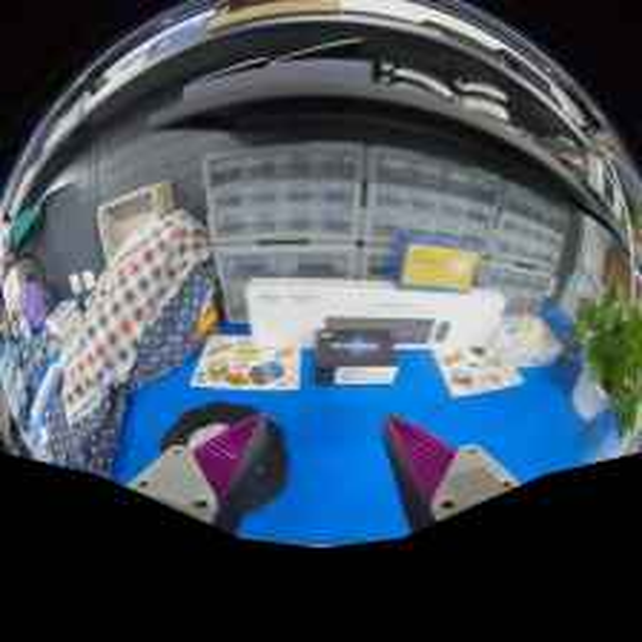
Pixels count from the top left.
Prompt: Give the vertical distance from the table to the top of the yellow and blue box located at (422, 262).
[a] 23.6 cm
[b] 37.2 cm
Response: [a] 23.6 cm

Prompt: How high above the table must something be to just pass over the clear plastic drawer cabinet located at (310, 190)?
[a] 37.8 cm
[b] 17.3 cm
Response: [a] 37.8 cm

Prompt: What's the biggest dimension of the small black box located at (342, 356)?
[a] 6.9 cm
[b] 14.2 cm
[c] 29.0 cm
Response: [b] 14.2 cm

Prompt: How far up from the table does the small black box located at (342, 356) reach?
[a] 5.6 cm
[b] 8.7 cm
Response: [a] 5.6 cm

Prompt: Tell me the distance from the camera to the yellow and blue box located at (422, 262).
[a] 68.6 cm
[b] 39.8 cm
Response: [b] 39.8 cm

